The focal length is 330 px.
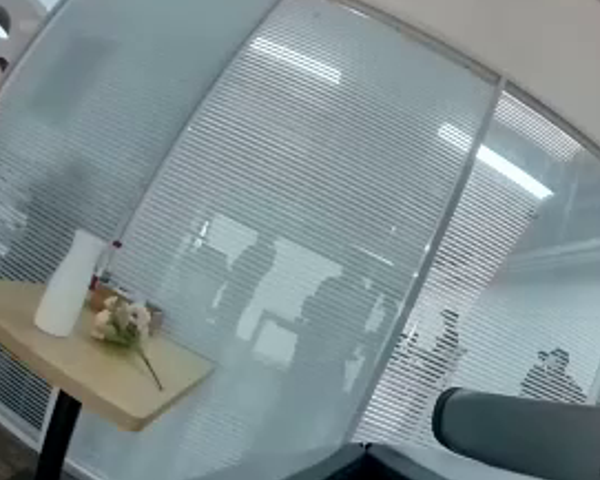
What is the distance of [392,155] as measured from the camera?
1.307m

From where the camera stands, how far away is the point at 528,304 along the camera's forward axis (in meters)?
1.177

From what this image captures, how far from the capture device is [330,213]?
49.78 inches

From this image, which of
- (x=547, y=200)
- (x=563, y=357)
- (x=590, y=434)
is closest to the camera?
(x=590, y=434)

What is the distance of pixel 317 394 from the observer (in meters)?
1.143

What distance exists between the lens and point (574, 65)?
4.492 ft

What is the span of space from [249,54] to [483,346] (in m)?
1.566

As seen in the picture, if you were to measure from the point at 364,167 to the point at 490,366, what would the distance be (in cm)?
95.6

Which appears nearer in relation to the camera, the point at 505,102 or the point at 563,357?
the point at 563,357

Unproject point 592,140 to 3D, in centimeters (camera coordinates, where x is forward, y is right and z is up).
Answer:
(130.3, 144.6, 57.2)

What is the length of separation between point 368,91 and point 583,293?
1.331 metres

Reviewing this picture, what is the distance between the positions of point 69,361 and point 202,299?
0.617 metres

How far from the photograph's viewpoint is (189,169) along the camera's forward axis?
4.267 feet

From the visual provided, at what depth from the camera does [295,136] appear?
1.323m

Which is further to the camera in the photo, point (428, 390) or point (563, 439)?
point (428, 390)

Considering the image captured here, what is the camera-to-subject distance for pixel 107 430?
1128mm

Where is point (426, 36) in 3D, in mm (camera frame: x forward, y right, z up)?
(1408, 550, 980)

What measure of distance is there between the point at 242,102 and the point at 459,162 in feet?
3.024

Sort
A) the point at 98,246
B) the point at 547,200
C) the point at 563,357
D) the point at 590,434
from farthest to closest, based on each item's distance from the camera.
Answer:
the point at 547,200 > the point at 563,357 > the point at 98,246 > the point at 590,434

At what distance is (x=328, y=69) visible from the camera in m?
1.381

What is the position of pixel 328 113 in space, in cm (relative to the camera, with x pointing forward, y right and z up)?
(134.1, 10.6, 51.4)

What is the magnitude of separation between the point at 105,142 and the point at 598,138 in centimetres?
229.8

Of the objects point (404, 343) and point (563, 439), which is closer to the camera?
point (563, 439)
